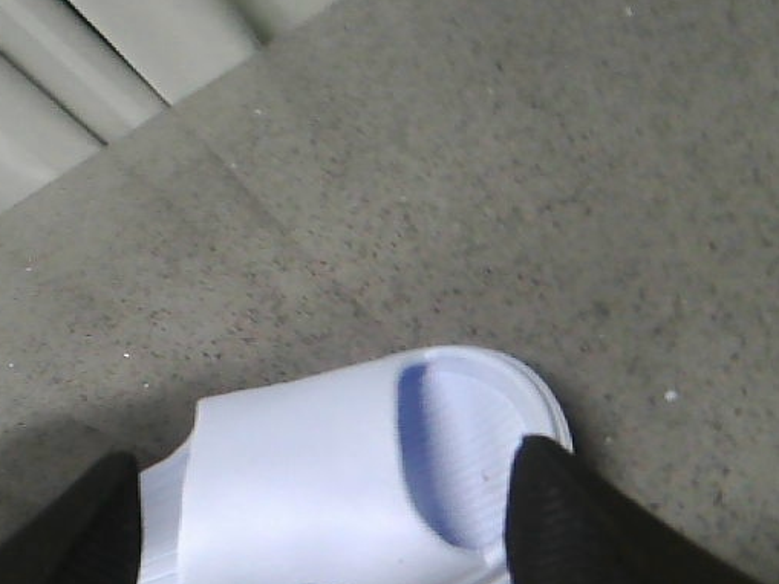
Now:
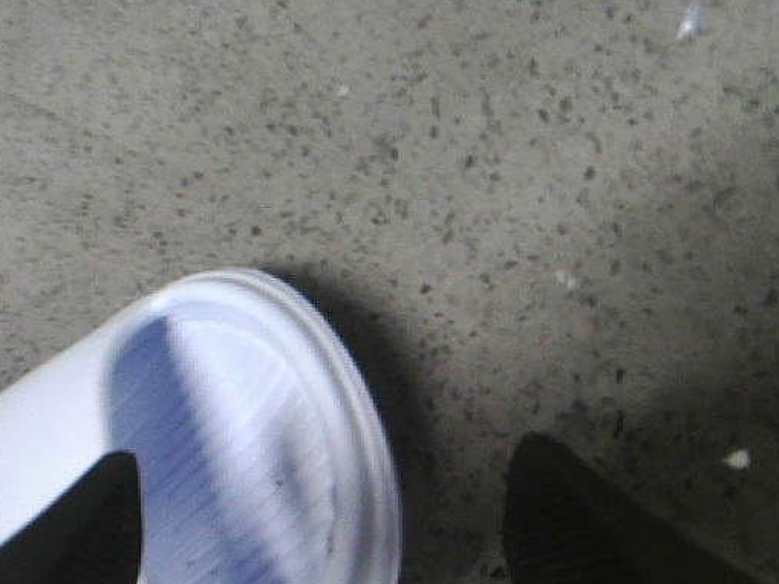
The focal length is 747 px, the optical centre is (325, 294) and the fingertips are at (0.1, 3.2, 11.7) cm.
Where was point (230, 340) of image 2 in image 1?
[473, 388]
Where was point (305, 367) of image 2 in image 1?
[529, 412]
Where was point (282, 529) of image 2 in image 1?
[484, 504]
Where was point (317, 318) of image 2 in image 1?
[543, 387]
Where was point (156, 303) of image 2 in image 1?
[428, 352]
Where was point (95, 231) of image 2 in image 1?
[365, 306]
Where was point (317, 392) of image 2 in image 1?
[534, 428]
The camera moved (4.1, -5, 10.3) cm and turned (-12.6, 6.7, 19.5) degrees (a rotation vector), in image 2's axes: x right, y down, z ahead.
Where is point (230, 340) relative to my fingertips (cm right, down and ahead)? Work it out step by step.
In image 1: (473, 388)
Lens distortion: small
Corrected for the turn = (473, 388) rotated by (12.6, -6.7, -19.5) degrees = (380, 186)
Parallax in y = 186 - 340 = -154 px
Pixels from centre = 186 - 294 = -108 px
Depth = (focal length × move down - pixels from centre × move ahead) / parallax = (747 × (-5) - (-108) × 10.3) / (-154) = (-3735 - (-1112.4)) / (-154) = -2622.6 / (-154) = 17.0 cm
Right of the camera = (x - centre x) × depth / focal length = (230 - 325) × 17.0 / 747 = -2.2 cm
Down from the camera = (y - centre y) × depth / focal length = (340 - 294) × 17.0 / 747 = 1.0 cm
Offset = (right, down, depth) - fingertips = (-2.2, 1.0, 17.0) - (0.1, 3.2, 11.7) = (-2.3, -2.2, 5.3) cm
Between the fingers? no
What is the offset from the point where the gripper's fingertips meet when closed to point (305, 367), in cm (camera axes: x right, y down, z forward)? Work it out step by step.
In image 1: (529, 412)
Lens distortion: small
Corrected for the turn = (529, 412) rotated by (12.6, -6.7, -19.5) degrees = (438, 190)
Parallax in y = 190 - 367 = -177 px
Pixels from centre = 190 - 294 = -104 px
Depth = (focal length × move down - pixels from centre × move ahead) / parallax = (747 × (-5) - (-104) × 10.3) / (-177) = (-3735 - (-1071.2)) / (-177) = -2663.8 / (-177) = 15.0 cm
Right of the camera = (x - centre x) × depth / focal length = (305 - 325) × 15.0 / 747 = -0.4 cm
Down from the camera = (y - centre y) × depth / focal length = (367 - 294) × 15.0 / 747 = 1.5 cm
Offset = (right, down, depth) - fingertips = (-0.4, 1.5, 15.0) - (0.1, 3.2, 11.7) = (-0.5, -1.7, 3.3) cm
Between the fingers? no
